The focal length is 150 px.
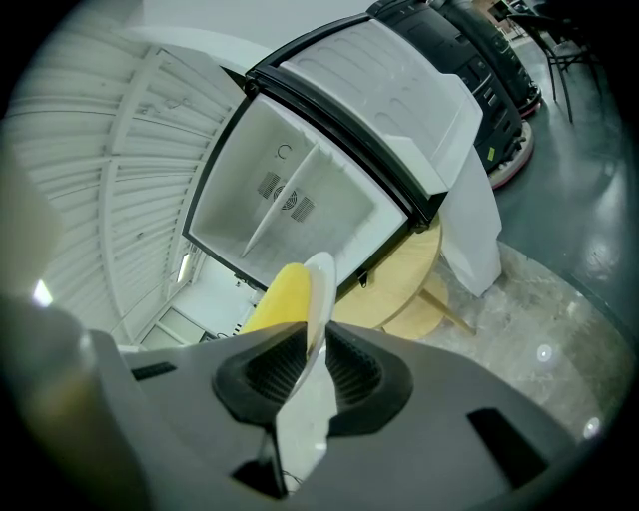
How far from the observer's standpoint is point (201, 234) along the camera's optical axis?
35.4 centimetres

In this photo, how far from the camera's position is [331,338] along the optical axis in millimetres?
95

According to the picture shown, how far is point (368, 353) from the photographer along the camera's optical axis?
65mm

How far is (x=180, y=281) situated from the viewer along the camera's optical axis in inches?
147.70

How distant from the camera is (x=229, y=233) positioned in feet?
1.449

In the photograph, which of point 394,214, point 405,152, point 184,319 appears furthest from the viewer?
point 184,319

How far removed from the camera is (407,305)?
26.0cm

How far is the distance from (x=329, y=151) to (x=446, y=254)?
758 mm

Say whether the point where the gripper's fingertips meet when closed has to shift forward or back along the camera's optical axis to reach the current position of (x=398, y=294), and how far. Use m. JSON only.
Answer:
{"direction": "forward", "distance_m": 0.174}

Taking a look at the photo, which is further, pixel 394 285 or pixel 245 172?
pixel 245 172

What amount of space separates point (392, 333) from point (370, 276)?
482mm

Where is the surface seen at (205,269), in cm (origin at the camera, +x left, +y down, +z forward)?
(351.4, 52.4, 400.5)

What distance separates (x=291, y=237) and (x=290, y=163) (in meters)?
0.263

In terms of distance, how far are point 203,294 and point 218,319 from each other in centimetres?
99.5

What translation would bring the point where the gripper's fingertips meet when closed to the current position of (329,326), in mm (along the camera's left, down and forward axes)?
(-15, -2, -8)

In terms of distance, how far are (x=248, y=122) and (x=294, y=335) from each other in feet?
1.269

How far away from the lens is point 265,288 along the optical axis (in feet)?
1.338

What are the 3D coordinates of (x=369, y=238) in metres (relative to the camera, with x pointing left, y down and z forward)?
(-0.139, -0.041, 0.397)

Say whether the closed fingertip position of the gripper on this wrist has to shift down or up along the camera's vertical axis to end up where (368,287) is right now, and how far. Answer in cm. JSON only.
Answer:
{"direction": "down", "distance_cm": 3.6}

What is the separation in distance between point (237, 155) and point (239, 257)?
273 millimetres

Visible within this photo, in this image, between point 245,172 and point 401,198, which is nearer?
point 401,198

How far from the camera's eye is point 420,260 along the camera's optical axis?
0.281m

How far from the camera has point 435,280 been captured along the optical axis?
61.0 cm

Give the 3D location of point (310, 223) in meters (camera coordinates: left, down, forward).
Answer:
(0.032, -0.110, 0.542)

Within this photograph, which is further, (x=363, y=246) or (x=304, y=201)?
(x=304, y=201)

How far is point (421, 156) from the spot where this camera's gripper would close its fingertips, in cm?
28.4

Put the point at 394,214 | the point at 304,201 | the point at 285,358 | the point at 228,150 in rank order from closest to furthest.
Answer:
the point at 285,358
the point at 228,150
the point at 394,214
the point at 304,201
